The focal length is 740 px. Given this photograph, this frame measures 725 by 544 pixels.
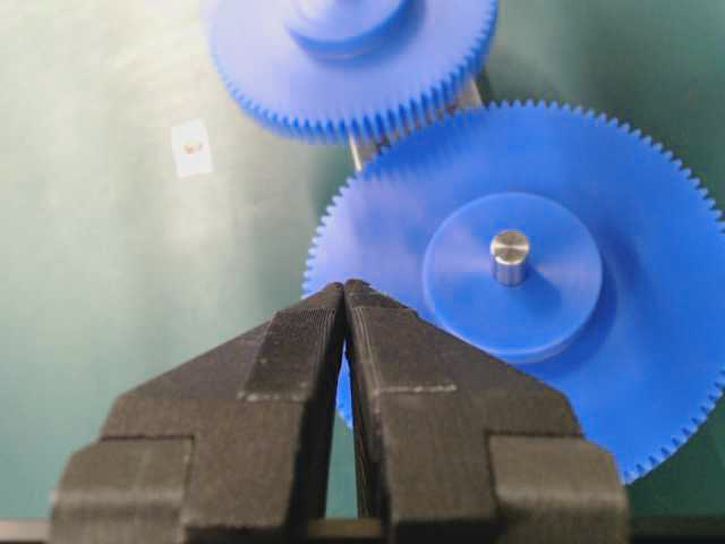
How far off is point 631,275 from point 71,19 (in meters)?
0.342

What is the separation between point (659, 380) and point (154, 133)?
0.882ft

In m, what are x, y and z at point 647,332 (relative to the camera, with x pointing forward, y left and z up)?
(0.239, -0.094, -0.016)

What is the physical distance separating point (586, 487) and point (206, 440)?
0.039m

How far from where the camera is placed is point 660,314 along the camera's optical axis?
9.48 inches

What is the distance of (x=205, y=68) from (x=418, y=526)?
1.172 feet

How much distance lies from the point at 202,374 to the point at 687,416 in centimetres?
18.1

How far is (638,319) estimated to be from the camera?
0.242 meters

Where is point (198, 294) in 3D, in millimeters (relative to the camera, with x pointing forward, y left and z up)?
(337, 73, -5)

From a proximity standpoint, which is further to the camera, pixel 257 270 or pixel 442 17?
pixel 257 270

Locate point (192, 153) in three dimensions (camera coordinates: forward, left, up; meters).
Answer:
(0.368, 0.083, 0.064)

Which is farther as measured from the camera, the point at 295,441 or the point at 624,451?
the point at 624,451

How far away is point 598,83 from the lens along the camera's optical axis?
1.105 ft

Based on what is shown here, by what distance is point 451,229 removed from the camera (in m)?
0.255

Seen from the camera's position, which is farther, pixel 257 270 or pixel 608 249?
pixel 257 270

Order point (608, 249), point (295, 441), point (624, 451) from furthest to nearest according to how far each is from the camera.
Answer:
point (608, 249) → point (624, 451) → point (295, 441)

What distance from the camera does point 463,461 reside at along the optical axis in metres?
0.074

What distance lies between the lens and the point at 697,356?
233 millimetres

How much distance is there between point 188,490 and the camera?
7.1cm

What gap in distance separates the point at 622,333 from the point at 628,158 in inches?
2.60

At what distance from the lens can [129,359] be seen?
33.1cm

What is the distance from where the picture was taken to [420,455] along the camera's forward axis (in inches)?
2.95

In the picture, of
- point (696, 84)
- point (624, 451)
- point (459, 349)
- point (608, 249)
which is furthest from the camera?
point (696, 84)
